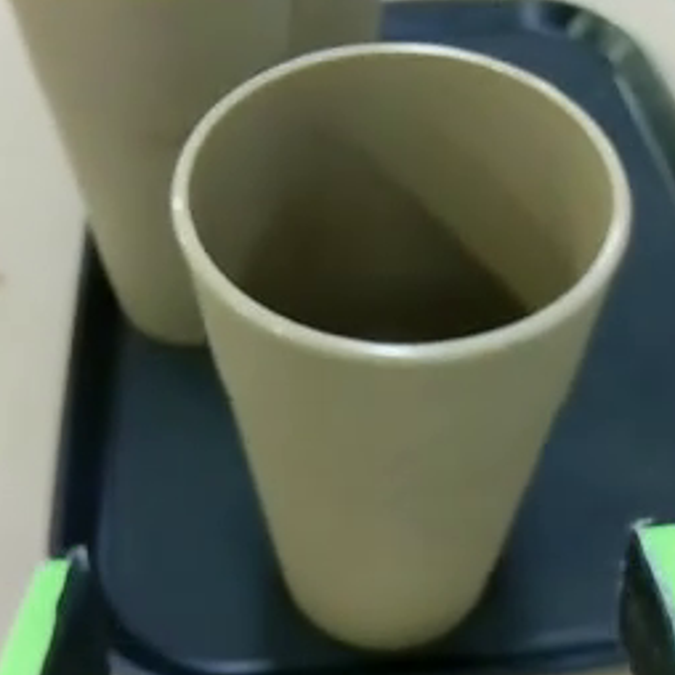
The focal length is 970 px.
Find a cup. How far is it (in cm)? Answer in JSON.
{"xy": [405, 219], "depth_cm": 24.0}
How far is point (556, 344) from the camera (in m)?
0.163
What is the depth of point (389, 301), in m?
0.263
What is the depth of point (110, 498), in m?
0.311
